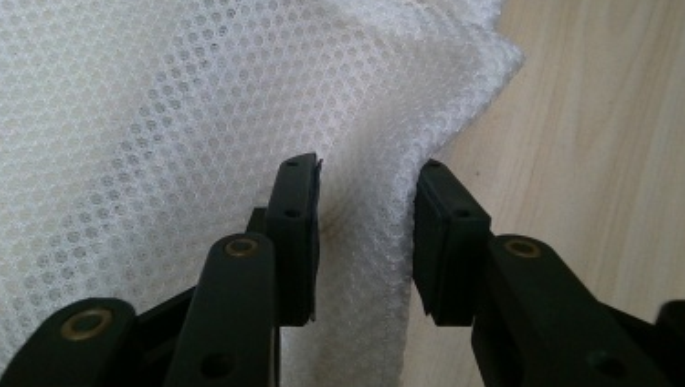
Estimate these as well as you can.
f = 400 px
Report the depth value at the point at x=123, y=75. [m] Tell me briefly.
It's about 0.117 m away.
In this picture, how far from the camera is the point at x=236, y=333, in m? Tell me briefly.
Its depth is about 0.055 m.
How far away does the point at x=636, y=329 sit from the point where this was shot, in m? Tell me briefly.
It's about 0.065 m away.
dist the point at x=123, y=75 to the point at x=236, y=333, in m? Tell me briefly.
approx 0.098 m
In this picture, how far from the camera is the point at x=75, y=223, in m? Tell me briefly.
The camera is 0.106 m from the point at x=75, y=223.
As seen in the photo, which lies farther from the camera: the point at x=117, y=263 or the point at x=654, y=271? Tell me briefly.
My answer is the point at x=654, y=271.
how far apart the point at x=530, y=126 and the point at x=75, y=223
[m] Tell me briefly.
Looks like 0.144 m.
